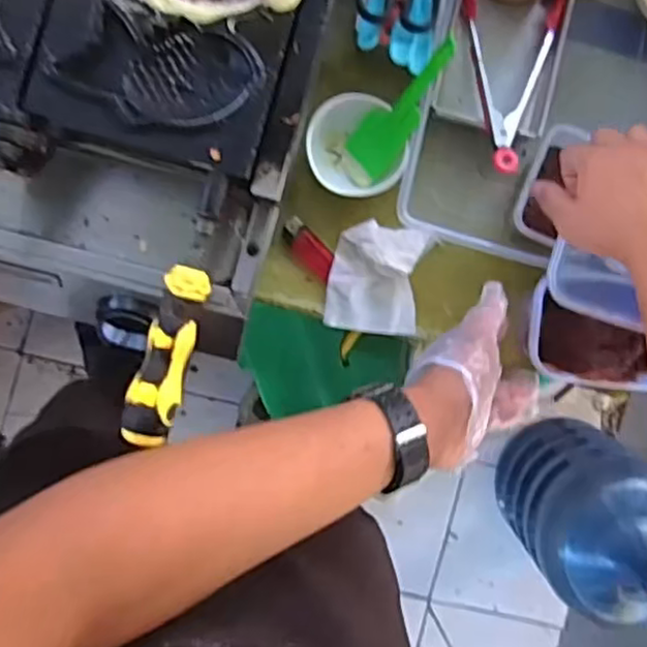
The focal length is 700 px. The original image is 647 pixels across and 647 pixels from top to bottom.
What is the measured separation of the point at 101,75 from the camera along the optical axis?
0.475 m

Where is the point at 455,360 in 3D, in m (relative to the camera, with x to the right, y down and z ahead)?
(0.096, 0.024, 0.494)

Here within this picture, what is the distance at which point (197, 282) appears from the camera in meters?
0.484

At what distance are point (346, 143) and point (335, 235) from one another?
3.52 inches

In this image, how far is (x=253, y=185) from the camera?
48.9cm

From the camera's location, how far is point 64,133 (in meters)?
0.480

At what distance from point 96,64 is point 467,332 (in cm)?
31.8

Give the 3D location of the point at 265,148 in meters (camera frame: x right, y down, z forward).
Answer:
(-0.038, -0.125, 0.488)

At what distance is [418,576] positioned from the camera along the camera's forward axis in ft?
4.707

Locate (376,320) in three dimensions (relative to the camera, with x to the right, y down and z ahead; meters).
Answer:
(0.055, -0.006, 0.672)

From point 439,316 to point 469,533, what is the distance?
0.879 m

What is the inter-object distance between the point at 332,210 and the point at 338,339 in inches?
8.98

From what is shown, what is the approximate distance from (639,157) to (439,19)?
0.230 meters

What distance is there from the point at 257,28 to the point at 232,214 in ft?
0.472

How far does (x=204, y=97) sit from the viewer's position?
0.488 m

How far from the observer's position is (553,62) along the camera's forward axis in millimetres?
640

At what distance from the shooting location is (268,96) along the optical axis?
1.574ft

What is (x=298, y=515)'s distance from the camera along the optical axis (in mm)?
436
